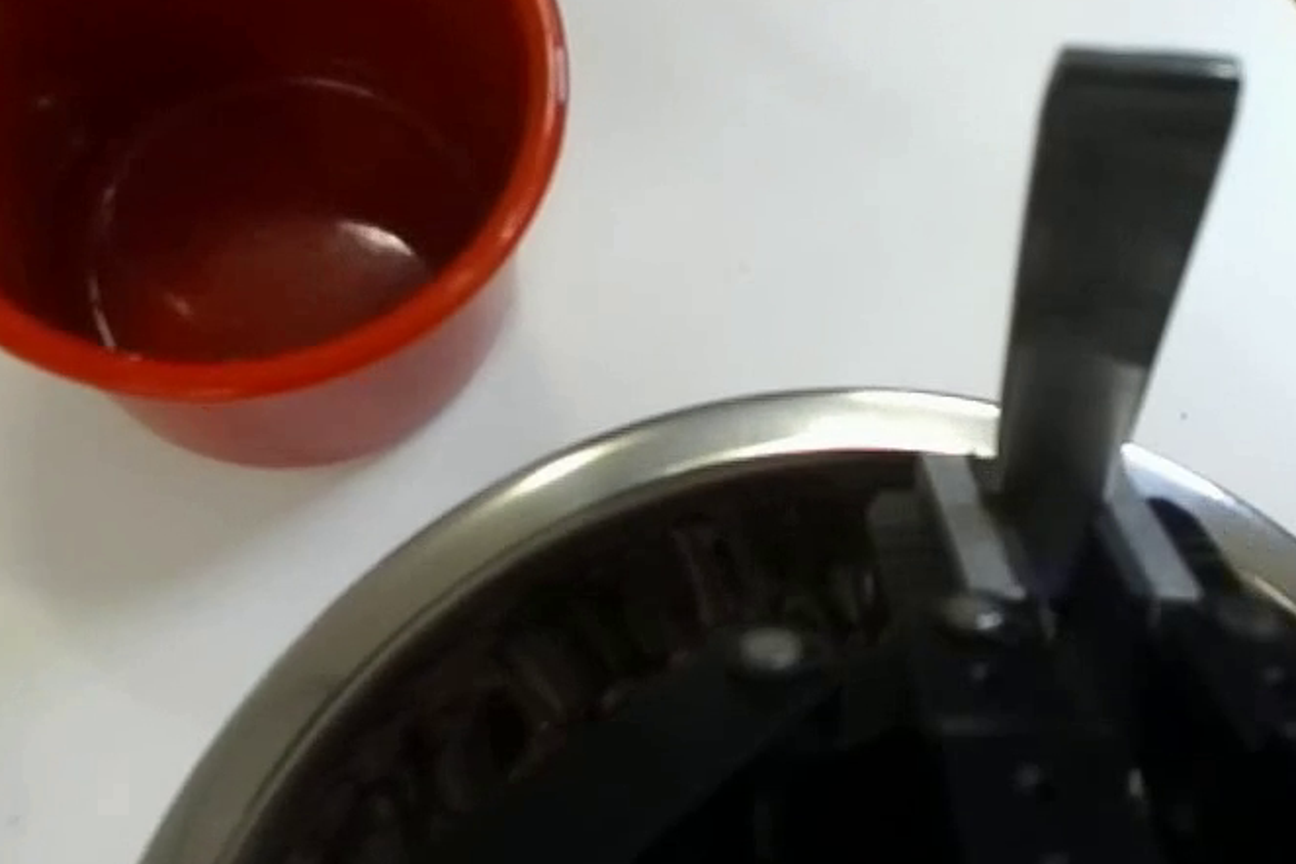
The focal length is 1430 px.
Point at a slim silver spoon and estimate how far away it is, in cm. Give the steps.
Position in the image: (1123, 210)
Edge pixels: (1012, 293), (1166, 331)
Size in the image = √((1166 − 1012)² + (331 − 293)²) = 159 px
Real size ≈ 1.5 cm
Depth = focal length × real size / size in the image = 1430 × 1.5 / 159 = 13.5 cm
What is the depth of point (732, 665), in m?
0.118
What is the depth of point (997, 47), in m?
0.306
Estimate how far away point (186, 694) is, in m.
0.249
